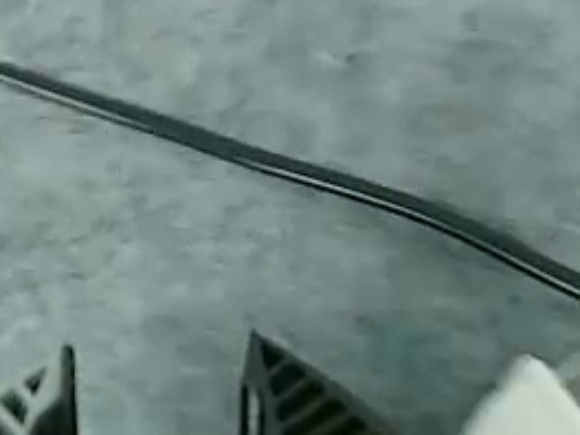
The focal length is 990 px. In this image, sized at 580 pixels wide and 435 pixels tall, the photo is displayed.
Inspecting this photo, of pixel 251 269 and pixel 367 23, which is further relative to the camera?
pixel 367 23

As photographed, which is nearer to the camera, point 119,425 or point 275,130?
point 119,425

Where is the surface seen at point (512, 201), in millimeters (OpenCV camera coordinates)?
(47, -4, 217)

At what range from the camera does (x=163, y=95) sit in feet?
0.714

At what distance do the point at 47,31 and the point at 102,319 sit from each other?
0.070 m

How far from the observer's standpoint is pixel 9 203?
0.203 meters

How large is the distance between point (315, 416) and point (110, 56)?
130 millimetres

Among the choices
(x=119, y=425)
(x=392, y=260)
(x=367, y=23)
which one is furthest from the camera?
(x=367, y=23)

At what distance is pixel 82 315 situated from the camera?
195mm

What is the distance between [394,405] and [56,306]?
0.227ft

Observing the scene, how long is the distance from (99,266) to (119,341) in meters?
0.016

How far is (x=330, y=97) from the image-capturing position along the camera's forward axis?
22.2 centimetres

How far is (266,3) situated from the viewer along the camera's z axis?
0.231 m

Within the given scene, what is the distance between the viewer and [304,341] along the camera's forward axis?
198 mm

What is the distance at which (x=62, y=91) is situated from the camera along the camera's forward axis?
0.706 feet

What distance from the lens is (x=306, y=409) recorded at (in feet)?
0.372

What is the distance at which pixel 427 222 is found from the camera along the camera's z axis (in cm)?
21.0

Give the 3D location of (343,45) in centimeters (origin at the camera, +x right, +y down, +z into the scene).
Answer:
(1.2, -3.9, 22.8)

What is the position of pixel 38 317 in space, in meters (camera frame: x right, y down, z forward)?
(-0.050, 0.020, 0.194)

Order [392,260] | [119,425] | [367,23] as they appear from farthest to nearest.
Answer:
[367,23]
[392,260]
[119,425]

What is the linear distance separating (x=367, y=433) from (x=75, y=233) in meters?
0.108

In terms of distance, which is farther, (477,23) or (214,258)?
(477,23)
